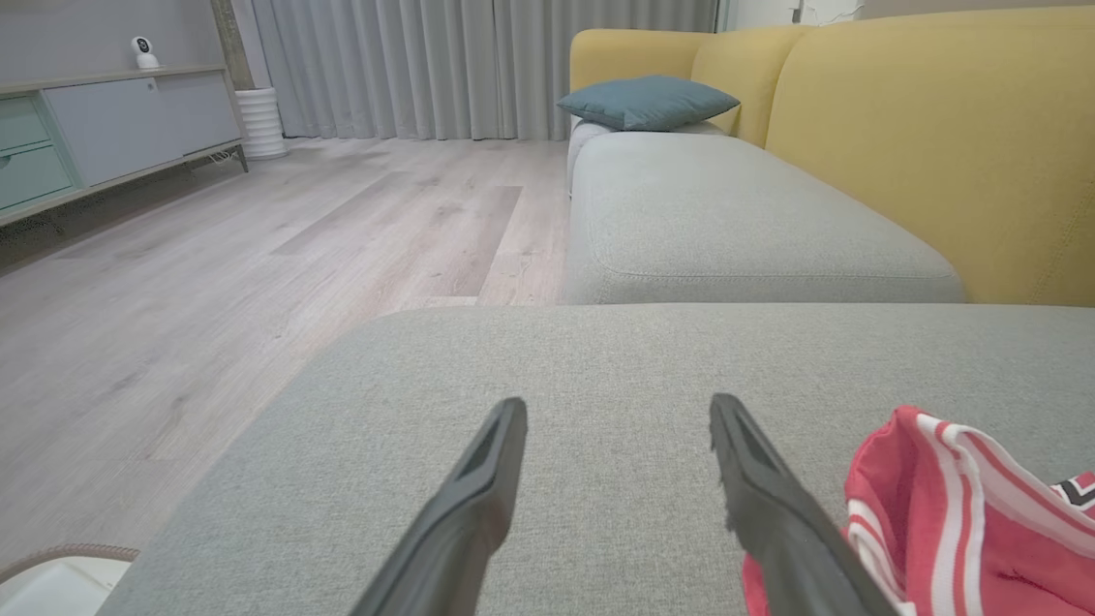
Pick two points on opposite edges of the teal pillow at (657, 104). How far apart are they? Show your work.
Real size ~ 65.1 cm
Endpoints: (557, 104), (739, 104)
Apparent size = 739 - 557 = 182 px
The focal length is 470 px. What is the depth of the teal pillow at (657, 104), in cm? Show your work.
Depth = focal length * real size / apparent size = 470 * 65.1 / 182 = 168.1 cm
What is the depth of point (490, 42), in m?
3.085
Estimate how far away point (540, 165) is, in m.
2.690
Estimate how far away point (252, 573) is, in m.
0.220
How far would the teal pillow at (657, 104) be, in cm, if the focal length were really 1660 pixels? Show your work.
Depth = focal length * real size / apparent size = 1660 * 65.1 / 182 = 593.8 cm
